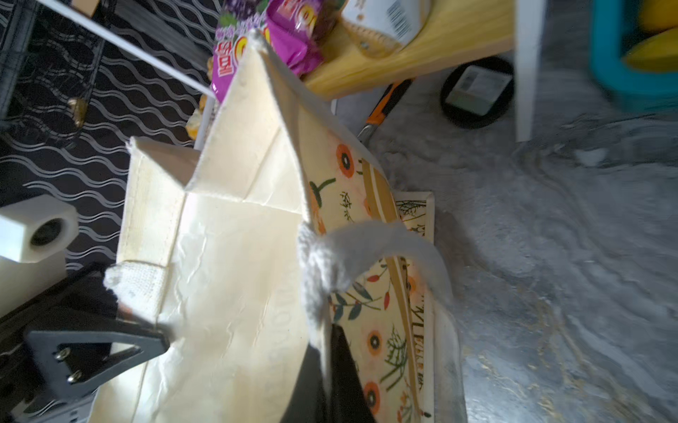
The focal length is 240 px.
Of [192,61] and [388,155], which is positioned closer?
[388,155]

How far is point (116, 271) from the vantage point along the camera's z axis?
17.8 centimetres

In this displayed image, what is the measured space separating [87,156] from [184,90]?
31.4 cm

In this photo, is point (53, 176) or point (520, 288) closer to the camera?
point (520, 288)

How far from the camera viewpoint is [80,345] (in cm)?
17.4

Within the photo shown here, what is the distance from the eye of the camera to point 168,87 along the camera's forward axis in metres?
0.70

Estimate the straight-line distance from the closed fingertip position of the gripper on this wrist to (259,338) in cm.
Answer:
14.4

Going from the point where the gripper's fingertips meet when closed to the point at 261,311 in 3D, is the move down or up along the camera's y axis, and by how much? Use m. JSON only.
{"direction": "down", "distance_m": 0.039}

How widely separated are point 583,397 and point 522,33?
291 millimetres

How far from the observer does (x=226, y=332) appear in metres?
0.21

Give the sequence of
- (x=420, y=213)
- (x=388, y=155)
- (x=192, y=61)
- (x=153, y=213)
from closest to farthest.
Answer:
(x=153, y=213)
(x=420, y=213)
(x=388, y=155)
(x=192, y=61)

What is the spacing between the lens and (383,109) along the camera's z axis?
1.228 ft

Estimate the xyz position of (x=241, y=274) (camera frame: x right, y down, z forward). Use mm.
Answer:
(-75, 57, 209)

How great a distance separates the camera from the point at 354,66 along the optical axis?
0.746 ft

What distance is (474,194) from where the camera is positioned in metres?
0.29

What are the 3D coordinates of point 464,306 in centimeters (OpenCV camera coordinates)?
(16.1, 11.1, 27.6)

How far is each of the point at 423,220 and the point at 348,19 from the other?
0.23 meters

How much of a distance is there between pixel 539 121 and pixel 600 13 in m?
0.11

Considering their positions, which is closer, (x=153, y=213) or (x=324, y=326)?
(x=324, y=326)

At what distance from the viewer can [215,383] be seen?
0.664 ft

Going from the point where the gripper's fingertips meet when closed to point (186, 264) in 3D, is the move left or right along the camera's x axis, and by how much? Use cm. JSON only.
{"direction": "left", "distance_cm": 11.1}

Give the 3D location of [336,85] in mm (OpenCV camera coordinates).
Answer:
(10, -113, 237)

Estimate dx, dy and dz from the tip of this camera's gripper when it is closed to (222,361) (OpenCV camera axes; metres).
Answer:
(-0.089, 0.076, 0.110)

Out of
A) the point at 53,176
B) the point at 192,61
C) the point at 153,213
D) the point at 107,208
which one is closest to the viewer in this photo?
the point at 153,213

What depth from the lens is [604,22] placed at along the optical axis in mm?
170

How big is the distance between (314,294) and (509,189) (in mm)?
292

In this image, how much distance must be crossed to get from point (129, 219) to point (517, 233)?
366 mm
